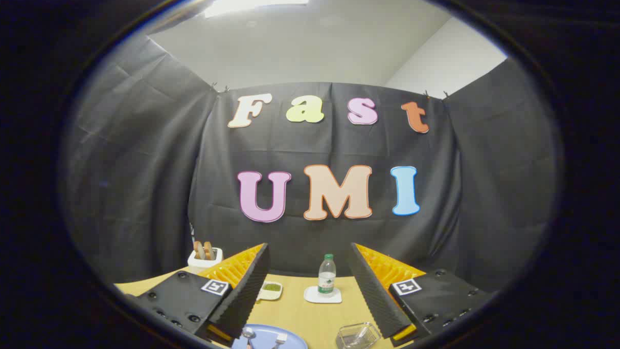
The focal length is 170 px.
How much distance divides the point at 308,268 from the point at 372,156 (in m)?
0.74

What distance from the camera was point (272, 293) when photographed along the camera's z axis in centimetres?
46.3

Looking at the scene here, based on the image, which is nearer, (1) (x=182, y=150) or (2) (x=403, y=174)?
(2) (x=403, y=174)

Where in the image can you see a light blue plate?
[295, 343]

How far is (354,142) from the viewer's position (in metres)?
0.87

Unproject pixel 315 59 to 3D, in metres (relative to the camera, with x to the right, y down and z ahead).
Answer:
(0.047, -1.430, 1.400)

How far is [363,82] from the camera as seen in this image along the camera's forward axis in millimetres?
1624

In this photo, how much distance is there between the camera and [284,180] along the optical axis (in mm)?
850

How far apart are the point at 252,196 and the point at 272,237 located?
0.885ft

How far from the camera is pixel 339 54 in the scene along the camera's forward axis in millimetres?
1318

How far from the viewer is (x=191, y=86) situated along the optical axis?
2.999ft

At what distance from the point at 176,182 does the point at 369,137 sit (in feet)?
4.00

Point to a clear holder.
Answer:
(358, 337)

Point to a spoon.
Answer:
(248, 336)

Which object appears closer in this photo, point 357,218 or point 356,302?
point 356,302

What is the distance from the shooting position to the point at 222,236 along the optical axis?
0.80 metres

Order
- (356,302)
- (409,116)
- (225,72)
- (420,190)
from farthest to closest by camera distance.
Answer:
(225,72)
(409,116)
(420,190)
(356,302)

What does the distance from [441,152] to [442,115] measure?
0.35 metres

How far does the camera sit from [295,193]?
32.61 inches

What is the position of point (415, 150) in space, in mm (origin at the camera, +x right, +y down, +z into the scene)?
(601, -161, 812)
